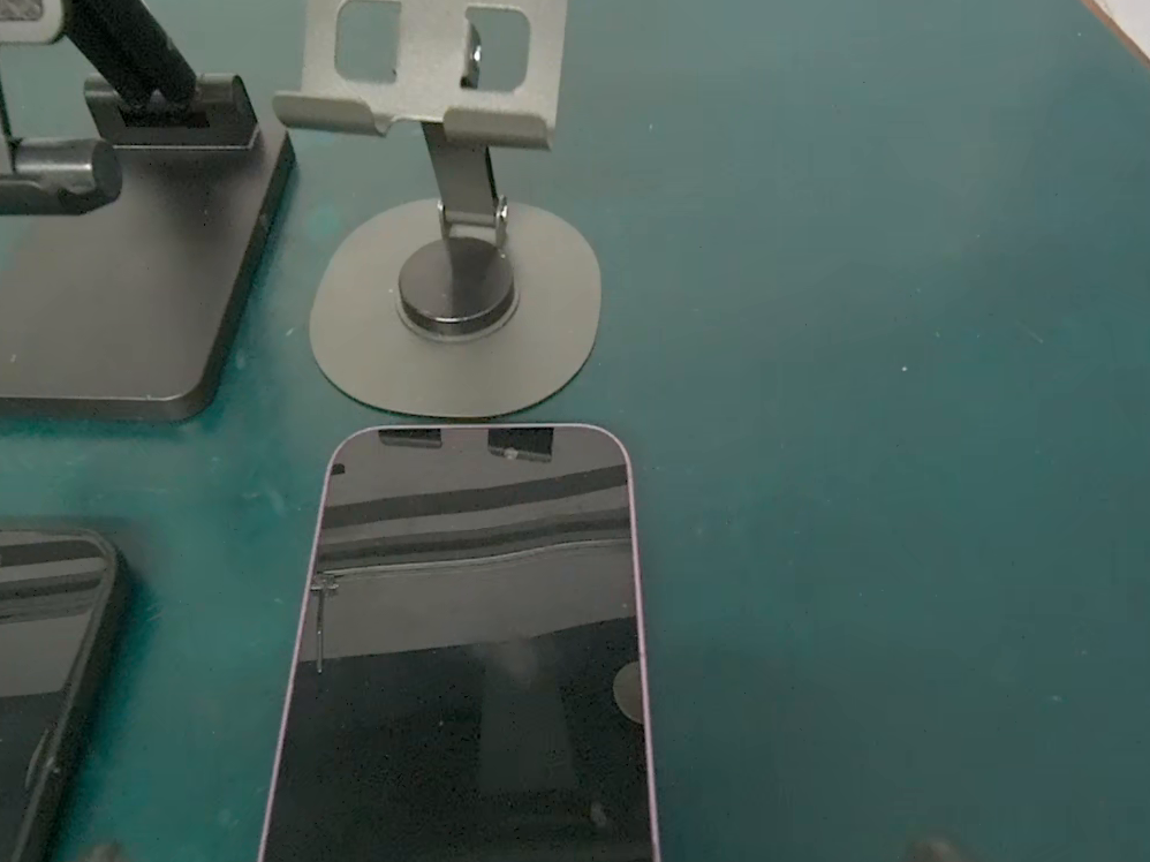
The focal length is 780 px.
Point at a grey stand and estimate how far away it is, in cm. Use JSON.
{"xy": [462, 288], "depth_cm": 22.9}
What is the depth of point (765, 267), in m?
0.24
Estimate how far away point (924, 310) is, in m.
0.23
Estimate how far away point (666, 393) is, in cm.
21.1
